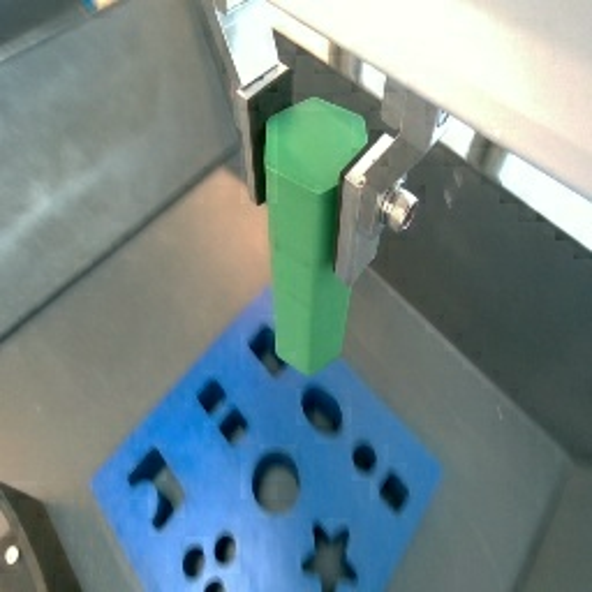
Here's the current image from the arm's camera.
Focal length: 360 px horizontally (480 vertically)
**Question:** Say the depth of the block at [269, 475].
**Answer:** 37.5 cm.

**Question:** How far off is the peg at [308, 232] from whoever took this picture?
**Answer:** 12.5 cm.

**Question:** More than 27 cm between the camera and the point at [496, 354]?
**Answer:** Yes.

